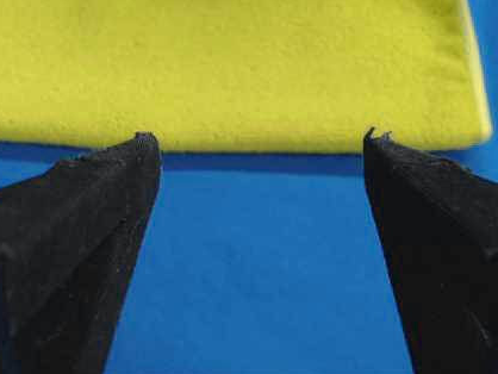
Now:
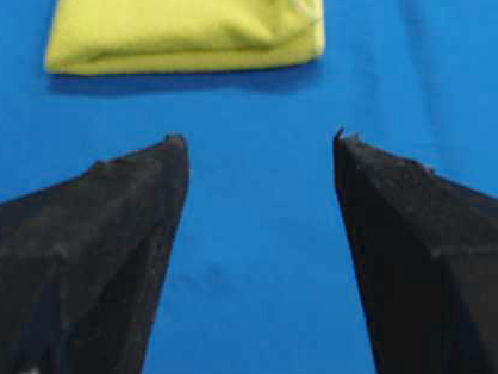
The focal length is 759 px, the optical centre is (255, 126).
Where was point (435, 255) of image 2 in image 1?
on the gripper
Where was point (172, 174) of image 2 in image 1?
on the gripper
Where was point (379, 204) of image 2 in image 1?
on the gripper
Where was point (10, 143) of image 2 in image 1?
hidden
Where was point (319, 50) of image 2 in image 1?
hidden
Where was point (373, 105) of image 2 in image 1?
hidden
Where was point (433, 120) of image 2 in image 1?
out of view
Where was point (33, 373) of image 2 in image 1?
on the gripper
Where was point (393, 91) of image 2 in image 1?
out of view
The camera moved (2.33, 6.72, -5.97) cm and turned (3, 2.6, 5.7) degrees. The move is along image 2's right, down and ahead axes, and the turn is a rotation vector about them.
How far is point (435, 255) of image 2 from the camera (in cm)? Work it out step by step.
In image 1: it moves with the camera, so can't triangulate
Estimated depth: about 9.5 cm
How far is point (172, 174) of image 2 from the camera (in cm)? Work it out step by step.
In image 1: it moves with the camera, so can't triangulate
Estimated depth: about 14.7 cm
